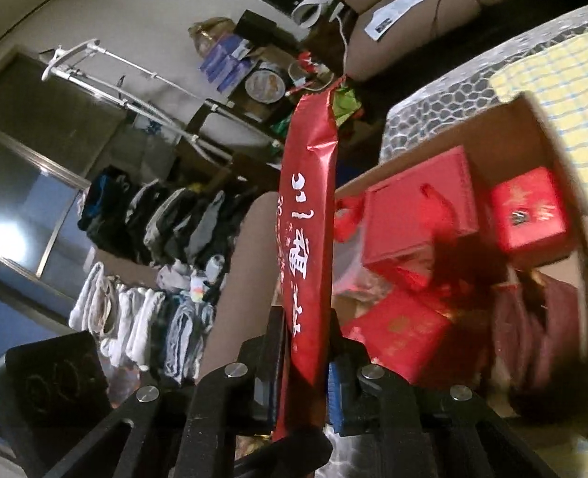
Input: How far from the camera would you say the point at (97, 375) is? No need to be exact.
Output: ~14 centimeters
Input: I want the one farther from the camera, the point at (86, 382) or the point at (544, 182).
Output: The point at (544, 182)
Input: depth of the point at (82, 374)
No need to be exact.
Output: ~12 centimeters
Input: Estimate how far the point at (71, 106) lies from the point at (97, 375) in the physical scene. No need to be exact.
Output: ~185 centimeters
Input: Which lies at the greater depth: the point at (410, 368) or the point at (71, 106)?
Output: The point at (71, 106)
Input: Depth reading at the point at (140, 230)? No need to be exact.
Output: ~101 centimeters
